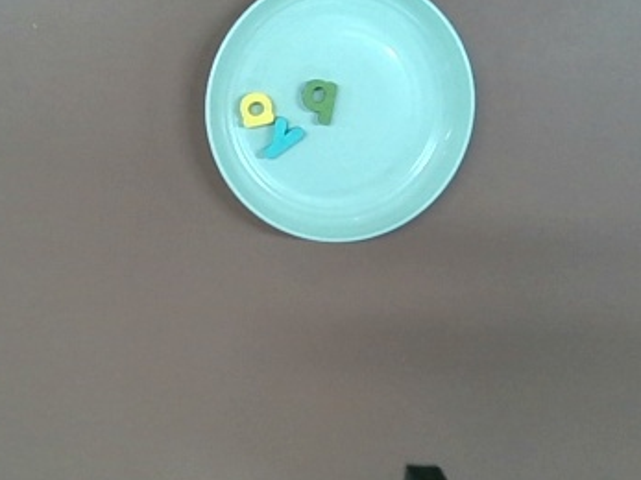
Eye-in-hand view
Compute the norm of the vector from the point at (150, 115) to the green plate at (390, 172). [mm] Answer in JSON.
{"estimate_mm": 190}
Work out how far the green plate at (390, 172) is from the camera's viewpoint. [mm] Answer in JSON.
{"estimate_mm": 562}
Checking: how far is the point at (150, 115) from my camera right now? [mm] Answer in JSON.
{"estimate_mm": 531}
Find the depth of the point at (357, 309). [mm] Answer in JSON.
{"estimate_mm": 593}
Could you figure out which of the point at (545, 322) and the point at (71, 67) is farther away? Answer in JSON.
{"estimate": "point at (545, 322)"}
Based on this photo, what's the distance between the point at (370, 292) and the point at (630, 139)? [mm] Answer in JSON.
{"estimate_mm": 239}
